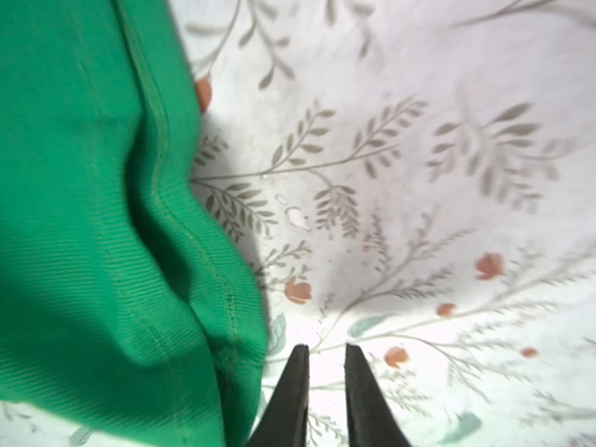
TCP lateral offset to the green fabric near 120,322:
8 cm left
